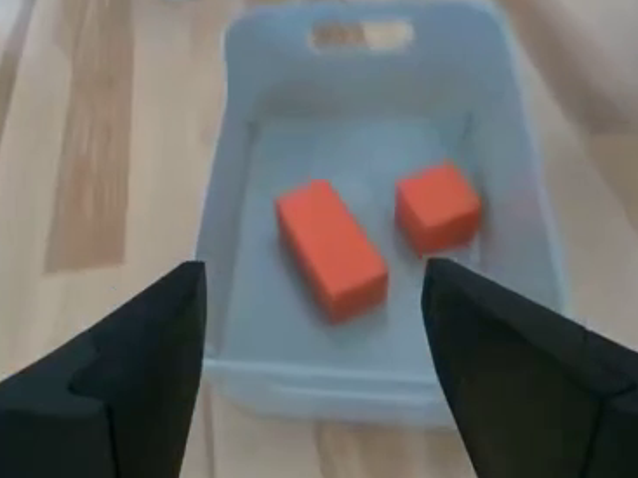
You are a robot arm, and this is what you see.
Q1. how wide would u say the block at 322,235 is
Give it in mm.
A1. 33 mm

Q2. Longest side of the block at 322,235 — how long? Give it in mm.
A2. 67 mm

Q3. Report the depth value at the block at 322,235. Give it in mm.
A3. 261 mm

